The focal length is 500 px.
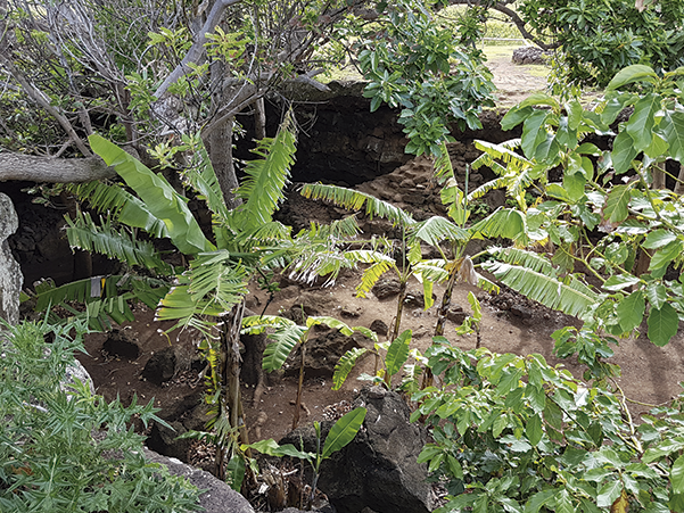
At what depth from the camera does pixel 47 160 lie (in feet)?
13.6

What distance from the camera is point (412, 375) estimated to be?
4413 millimetres

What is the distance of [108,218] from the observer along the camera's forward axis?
12.9ft

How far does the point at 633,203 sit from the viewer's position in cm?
211

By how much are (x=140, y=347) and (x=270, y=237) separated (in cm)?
385

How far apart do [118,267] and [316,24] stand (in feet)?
16.4

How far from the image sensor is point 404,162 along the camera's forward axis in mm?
9405

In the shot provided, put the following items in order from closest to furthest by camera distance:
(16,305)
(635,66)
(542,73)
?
1. (635,66)
2. (16,305)
3. (542,73)

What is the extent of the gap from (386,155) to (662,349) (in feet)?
17.6

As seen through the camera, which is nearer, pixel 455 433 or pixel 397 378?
pixel 455 433

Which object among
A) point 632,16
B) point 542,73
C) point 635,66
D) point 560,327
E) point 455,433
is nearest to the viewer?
point 635,66

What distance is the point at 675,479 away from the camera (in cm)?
158

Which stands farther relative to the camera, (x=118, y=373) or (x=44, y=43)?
(x=118, y=373)

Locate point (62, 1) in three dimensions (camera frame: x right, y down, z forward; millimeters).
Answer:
(-2043, -1861, 3706)

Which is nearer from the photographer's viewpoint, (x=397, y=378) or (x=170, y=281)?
(x=170, y=281)

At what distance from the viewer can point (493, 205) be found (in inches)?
356

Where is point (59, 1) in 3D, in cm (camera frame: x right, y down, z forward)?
(-216, -195, 389)

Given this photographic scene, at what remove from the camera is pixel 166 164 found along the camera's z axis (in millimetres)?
3709

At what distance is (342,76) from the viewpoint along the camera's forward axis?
8.18 meters

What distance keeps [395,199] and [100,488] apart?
8.18m

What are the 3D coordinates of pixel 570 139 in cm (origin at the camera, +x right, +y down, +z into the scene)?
(67, -34, 147)

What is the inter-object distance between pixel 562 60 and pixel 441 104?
248 cm

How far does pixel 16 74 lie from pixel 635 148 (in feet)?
13.7
